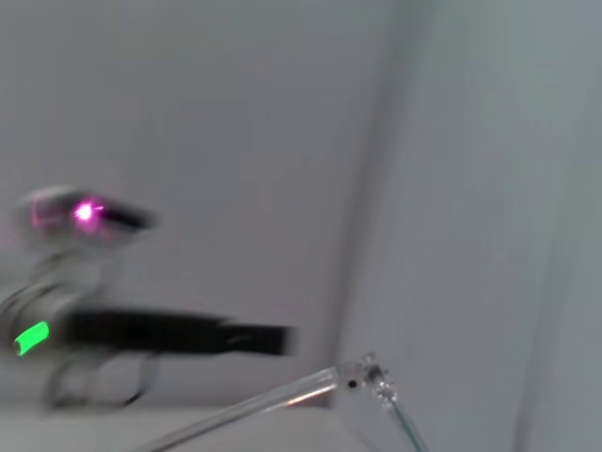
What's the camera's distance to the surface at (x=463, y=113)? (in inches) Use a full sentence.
The picture puts the surface at (x=463, y=113) at a depth of 28.2 inches.
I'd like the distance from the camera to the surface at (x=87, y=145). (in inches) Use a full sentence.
From the lens, the surface at (x=87, y=145) is about 27.2 inches away.
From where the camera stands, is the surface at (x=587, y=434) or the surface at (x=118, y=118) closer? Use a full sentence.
Looking at the surface at (x=587, y=434) and the surface at (x=118, y=118), the camera sits closer to the surface at (x=587, y=434).
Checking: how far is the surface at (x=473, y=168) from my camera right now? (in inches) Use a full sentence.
From the lens, the surface at (x=473, y=168) is about 26.9 inches away.
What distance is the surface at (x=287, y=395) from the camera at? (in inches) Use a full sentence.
The camera sees the surface at (x=287, y=395) at a depth of 33.1 inches.
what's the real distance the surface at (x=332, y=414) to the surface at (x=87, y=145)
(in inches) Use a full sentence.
A straight line from the surface at (x=332, y=414) to the surface at (x=87, y=145) would be 20.1 inches long.
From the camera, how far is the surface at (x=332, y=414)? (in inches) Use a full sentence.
The surface at (x=332, y=414) is at a depth of 33.6 inches.
